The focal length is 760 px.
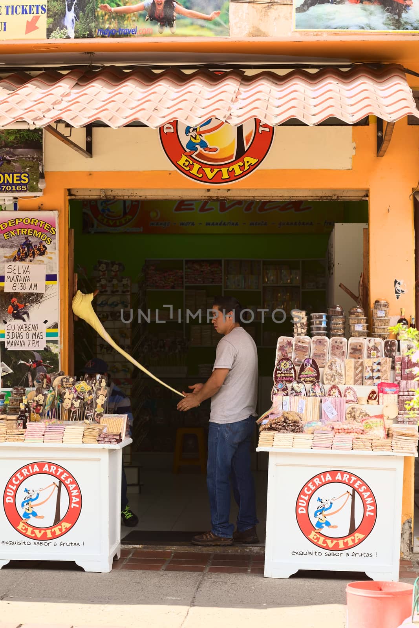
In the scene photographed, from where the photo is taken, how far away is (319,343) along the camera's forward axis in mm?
5793

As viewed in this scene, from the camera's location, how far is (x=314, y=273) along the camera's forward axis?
1045cm

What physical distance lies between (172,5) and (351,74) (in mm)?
1447

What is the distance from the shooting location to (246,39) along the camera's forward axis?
565 cm

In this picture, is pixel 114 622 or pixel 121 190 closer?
pixel 114 622

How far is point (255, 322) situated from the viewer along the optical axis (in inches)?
415

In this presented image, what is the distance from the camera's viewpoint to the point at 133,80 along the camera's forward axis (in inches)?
219

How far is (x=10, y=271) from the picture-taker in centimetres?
652

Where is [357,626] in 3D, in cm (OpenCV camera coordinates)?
(67, 143, 346)

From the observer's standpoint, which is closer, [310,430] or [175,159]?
[310,430]

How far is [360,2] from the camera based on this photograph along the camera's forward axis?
5676 millimetres

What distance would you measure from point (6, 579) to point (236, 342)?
2475 mm

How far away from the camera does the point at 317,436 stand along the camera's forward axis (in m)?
5.20

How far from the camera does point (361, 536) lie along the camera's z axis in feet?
17.0

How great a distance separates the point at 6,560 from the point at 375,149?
4.33 metres

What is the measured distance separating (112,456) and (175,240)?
578 centimetres

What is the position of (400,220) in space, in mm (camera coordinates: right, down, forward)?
(1588, -776, 6293)

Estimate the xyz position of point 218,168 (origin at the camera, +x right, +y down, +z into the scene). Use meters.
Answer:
(0.07, -1.22, 6.32)

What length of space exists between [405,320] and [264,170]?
5.60 feet

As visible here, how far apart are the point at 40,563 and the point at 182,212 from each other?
6122mm

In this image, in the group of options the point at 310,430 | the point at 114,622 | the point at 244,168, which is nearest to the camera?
the point at 114,622

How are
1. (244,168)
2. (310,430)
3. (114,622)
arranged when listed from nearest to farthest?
(114,622) → (310,430) → (244,168)

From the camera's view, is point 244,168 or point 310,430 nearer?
point 310,430
